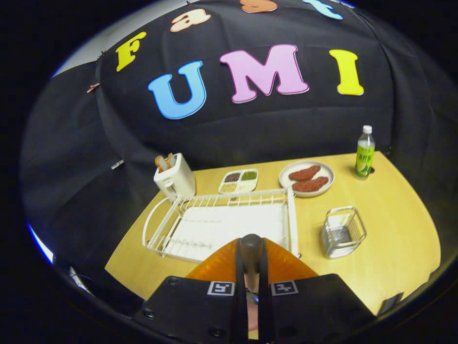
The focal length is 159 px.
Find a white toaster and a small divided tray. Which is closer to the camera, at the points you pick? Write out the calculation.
White toaster: at (175, 178), depth ≈ 55.1 cm
Small divided tray: at (238, 181), depth ≈ 63.9 cm
Compare the depths: 55.1 < 63.9
Answer: white toaster
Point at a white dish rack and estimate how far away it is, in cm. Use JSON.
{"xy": [224, 222], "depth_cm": 46.9}
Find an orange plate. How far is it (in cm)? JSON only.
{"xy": [288, 265], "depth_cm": 8.8}
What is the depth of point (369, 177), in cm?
46.4
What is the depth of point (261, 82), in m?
0.590
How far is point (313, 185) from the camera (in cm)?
49.2
